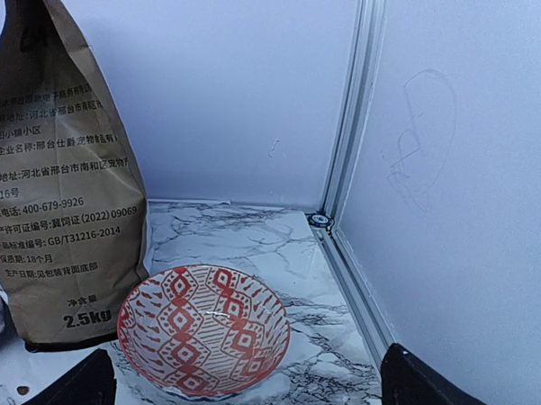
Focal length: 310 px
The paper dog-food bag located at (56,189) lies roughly 155mm from the fingertips.
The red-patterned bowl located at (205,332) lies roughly 164mm from the fingertips.
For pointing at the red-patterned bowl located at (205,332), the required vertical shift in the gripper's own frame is down.
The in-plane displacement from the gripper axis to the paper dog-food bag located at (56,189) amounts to 118mm to the left and 28mm up.
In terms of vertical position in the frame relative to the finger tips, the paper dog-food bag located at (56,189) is further up.
